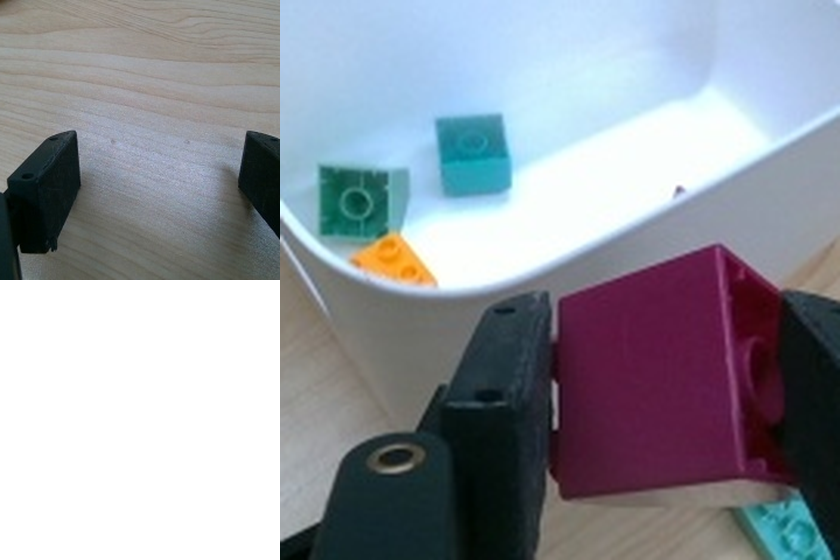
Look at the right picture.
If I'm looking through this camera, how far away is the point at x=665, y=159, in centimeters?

Its depth is about 34.9 cm.

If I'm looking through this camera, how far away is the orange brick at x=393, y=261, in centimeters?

Its depth is about 28.0 cm.

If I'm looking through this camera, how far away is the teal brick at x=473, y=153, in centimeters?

Its depth is about 31.3 cm.

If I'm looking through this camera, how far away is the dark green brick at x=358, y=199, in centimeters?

Its depth is about 29.8 cm.

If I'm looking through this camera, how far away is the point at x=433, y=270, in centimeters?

Its depth is about 30.3 cm.

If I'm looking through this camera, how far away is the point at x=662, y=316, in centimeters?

Its depth is about 9.8 cm.

